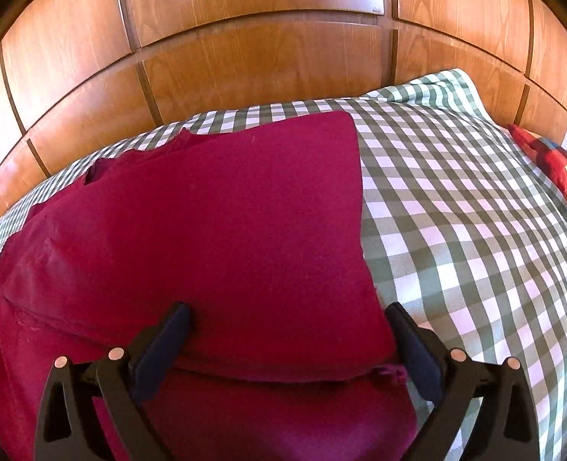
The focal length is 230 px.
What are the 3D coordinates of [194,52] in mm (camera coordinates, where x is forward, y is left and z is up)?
(259, 133, 270)

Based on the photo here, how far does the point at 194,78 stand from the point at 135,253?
31.1cm

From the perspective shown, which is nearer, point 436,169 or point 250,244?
point 250,244

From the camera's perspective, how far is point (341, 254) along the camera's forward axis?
108mm

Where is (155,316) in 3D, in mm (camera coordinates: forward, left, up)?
(99, 64, -42)

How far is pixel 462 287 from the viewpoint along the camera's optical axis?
4.30 inches

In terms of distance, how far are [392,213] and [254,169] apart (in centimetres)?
9.8

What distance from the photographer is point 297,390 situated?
78mm

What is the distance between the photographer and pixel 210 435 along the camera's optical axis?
64 mm

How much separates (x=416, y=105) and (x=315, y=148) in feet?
0.86

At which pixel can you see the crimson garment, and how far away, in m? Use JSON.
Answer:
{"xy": [211, 230], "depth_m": 0.119}

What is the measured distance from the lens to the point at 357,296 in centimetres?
9.8

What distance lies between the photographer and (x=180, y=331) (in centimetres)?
8.8

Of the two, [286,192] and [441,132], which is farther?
[441,132]

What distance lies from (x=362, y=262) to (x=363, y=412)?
69 millimetres

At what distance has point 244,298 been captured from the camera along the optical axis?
0.331ft

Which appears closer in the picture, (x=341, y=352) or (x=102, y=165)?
(x=341, y=352)

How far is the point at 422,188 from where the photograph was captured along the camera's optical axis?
0.17 metres
